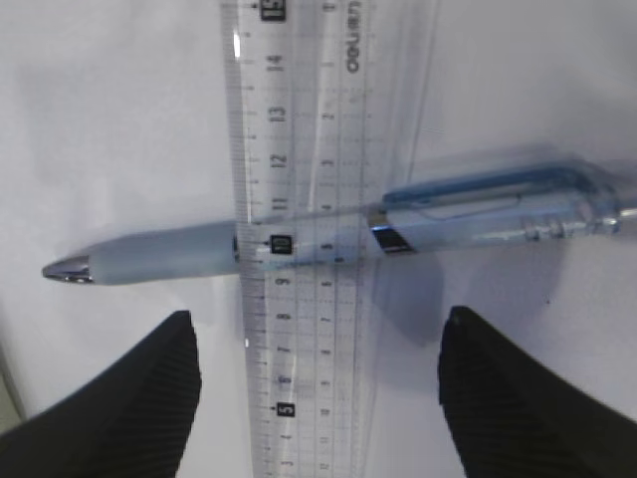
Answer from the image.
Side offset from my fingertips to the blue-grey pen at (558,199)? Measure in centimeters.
right by 5.2
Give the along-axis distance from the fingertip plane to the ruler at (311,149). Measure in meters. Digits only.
0.008
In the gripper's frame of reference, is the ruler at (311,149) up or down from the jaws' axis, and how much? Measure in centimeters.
up by 4.2
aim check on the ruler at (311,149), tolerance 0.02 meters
No.
